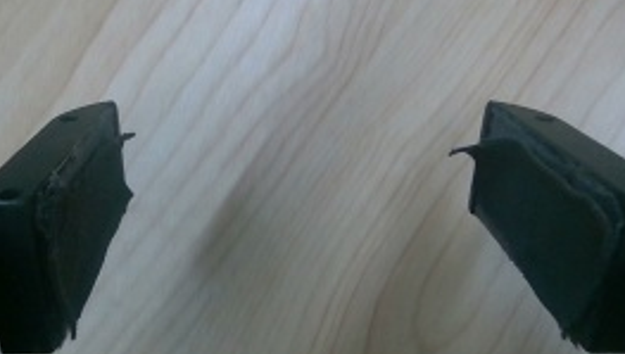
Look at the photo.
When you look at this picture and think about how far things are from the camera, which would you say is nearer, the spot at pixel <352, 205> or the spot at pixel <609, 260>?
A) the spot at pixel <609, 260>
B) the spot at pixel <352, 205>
A
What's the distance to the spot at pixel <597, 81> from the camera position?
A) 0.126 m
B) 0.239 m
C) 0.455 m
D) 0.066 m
A
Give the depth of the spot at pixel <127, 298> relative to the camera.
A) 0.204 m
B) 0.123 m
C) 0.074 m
B
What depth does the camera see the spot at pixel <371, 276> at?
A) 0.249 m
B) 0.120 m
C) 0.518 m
B
